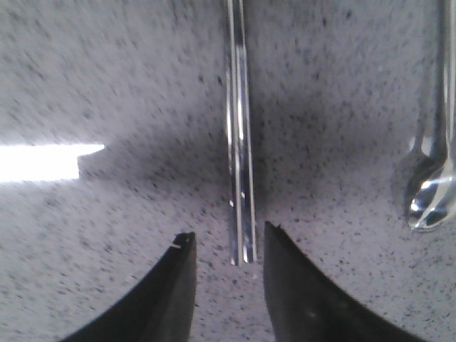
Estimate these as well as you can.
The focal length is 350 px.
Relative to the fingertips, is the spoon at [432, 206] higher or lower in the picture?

higher

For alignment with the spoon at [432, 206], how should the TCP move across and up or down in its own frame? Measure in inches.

right by 4.5 / down by 0.9

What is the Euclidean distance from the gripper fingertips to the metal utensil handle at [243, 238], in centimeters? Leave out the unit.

7.5

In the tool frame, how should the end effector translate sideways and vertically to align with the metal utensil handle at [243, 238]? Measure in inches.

right by 0.2 / down by 1.4

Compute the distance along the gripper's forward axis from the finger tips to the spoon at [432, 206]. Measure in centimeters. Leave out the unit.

8.2

